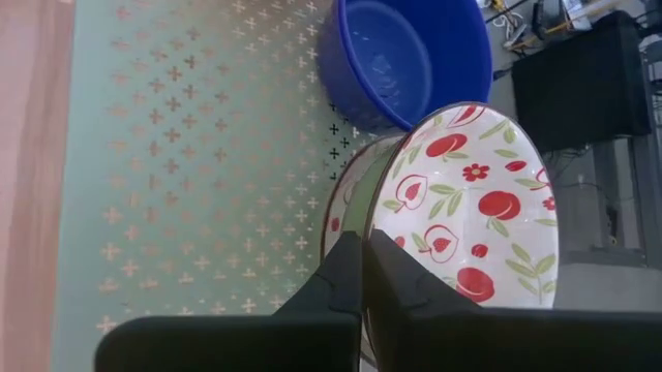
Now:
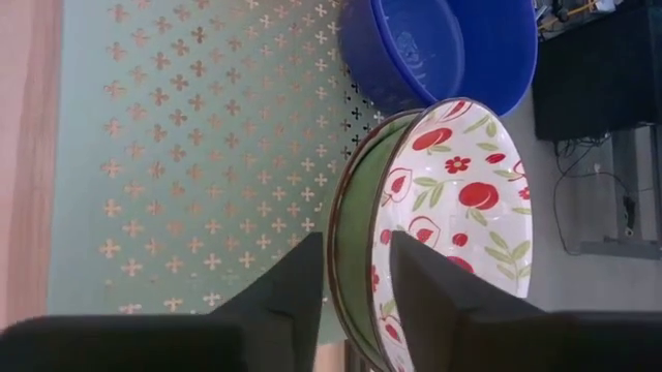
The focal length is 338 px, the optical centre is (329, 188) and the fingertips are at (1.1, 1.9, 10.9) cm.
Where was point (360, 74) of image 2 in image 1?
[337, 95]
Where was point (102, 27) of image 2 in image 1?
[106, 57]
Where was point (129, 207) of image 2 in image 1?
[128, 213]
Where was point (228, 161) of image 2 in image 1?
[217, 173]
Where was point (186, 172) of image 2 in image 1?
[179, 183]
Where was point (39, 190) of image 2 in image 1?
[37, 202]
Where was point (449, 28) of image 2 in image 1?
[416, 49]
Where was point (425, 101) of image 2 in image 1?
[391, 118]
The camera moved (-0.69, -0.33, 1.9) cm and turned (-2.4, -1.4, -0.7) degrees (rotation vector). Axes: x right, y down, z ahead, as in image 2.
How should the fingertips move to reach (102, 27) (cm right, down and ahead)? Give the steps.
In image 1: (106, 57)
Lens distortion: small
With the camera's turn undone = (106, 57) rotated by (2.4, 1.4, 0.7) degrees = (116, 40)
Disparity in x = 116 - 102 = 14 px
Pixels from centre = 116 - 329 = -213 px
Depth = (focal length * move right - pixels from centre * move ahead) / disparity = (338 * (-0.69) - (-213) * 1.9) / 14 = (-233.22 - (-404.7)) / 14 = 171.48 / 14 = 12.2 cm
Right of the camera ≈ -8.3 cm
Down from the camera ≈ -6.0 cm
Offset = (right, down, depth) - fingertips = (-8.3, -6.0, 12.2) - (1.1, 1.9, 10.9) = (-9.4, -7.9, 1.3) cm
Between the fingers? no
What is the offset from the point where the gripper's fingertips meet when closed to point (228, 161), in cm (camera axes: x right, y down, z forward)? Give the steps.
In image 1: (217, 173)
Lens distortion: small
With the camera's turn undone = (217, 173) rotated by (2.4, 1.4, 0.7) degrees = (226, 158)
Disparity in y = 158 - 161 = -3 px, too small to triangulate
Depth by eye ≈ 15.4 cm
Right of the camera = (x - centre x) * depth / focal length = (228 - 329) * 15.4 / 338 = -4.6 cm
Down from the camera = (y - centre y) * depth / focal length = (161 - 188) * 15.4 / 338 = -1.2 cm
Offset = (right, down, depth) - fingertips = (-4.6, -1.2, 15.4) - (1.1, 1.9, 10.9) = (-5.7, -3.1, 4.5) cm
Between the fingers? no
